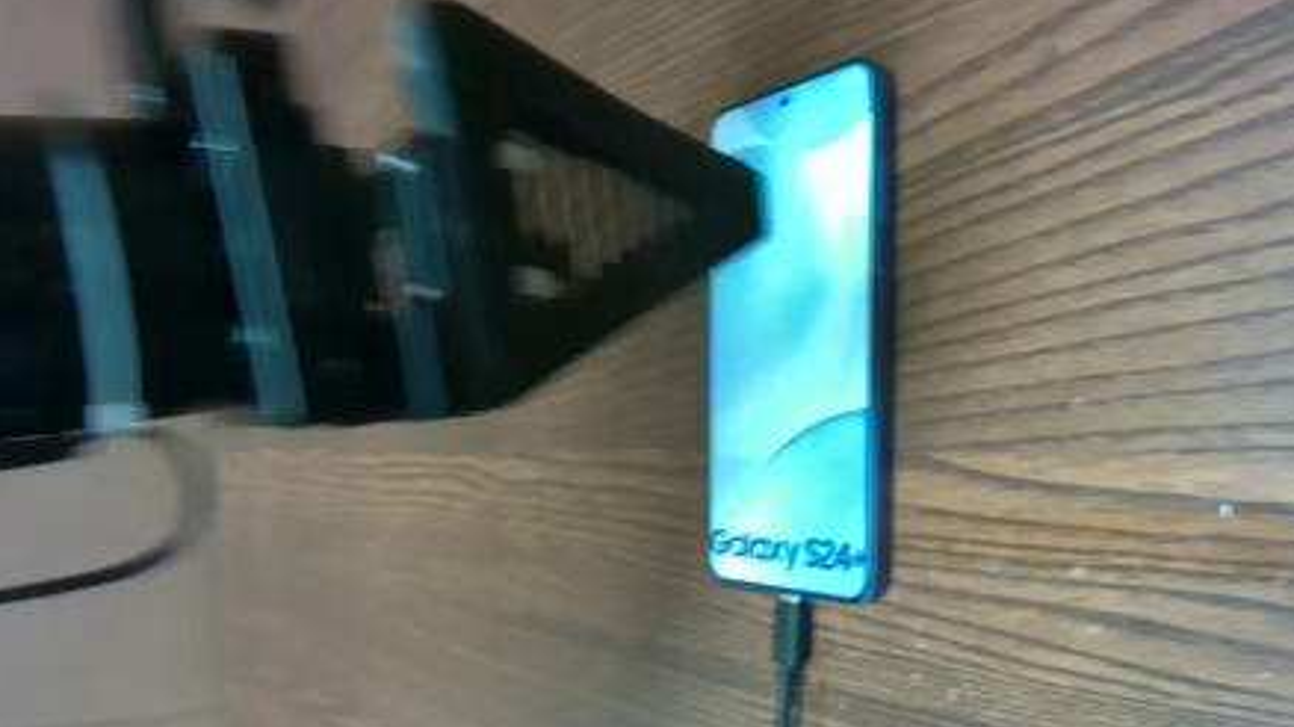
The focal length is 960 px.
How long is the phone at pixel (802, 291) from one end to the other? (Unit: centimetres)
Answer:
15.5 cm.
